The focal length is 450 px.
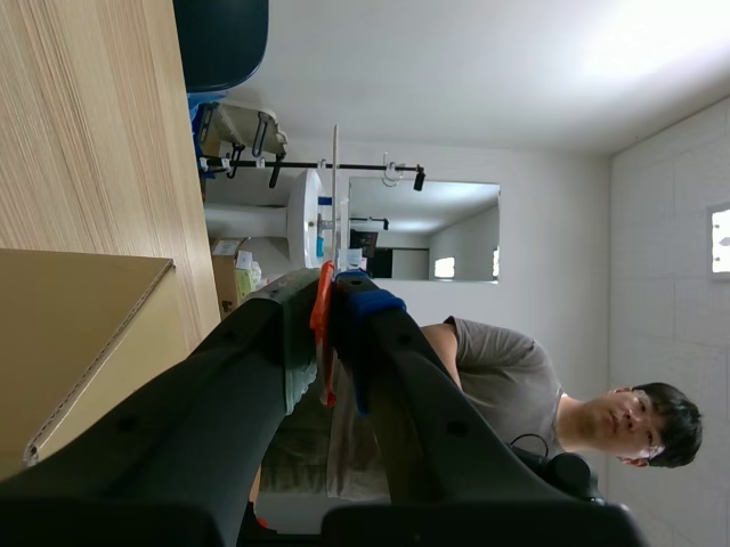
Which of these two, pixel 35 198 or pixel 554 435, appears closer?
pixel 35 198

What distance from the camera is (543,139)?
90.87 inches

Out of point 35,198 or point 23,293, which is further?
point 35,198

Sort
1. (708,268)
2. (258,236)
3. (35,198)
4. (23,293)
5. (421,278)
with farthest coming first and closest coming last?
(421,278), (258,236), (708,268), (35,198), (23,293)

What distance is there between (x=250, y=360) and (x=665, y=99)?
2.252m

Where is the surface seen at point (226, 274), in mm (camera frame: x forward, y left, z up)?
(2048, 670, -14)

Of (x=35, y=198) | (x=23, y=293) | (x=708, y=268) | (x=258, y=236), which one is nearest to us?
(x=23, y=293)

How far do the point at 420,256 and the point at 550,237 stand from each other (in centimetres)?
74.2

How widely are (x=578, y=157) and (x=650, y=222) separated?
21.47 inches

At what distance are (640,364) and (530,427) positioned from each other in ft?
4.991

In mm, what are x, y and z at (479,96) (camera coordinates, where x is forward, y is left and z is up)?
(1886, -455, 743)

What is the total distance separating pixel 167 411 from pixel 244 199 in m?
2.435

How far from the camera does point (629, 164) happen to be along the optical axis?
2333 millimetres

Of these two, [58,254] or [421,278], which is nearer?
[58,254]

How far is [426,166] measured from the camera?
97.02 inches

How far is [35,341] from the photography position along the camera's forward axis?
13.5 cm

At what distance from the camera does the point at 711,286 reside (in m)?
1.815

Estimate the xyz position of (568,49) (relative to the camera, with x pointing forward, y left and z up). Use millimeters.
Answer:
(1516, -674, 763)

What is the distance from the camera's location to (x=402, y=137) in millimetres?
2372

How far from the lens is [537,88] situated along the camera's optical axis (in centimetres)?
178.5

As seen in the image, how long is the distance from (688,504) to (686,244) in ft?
3.729

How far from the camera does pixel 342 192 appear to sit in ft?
8.187

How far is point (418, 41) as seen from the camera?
151.9cm
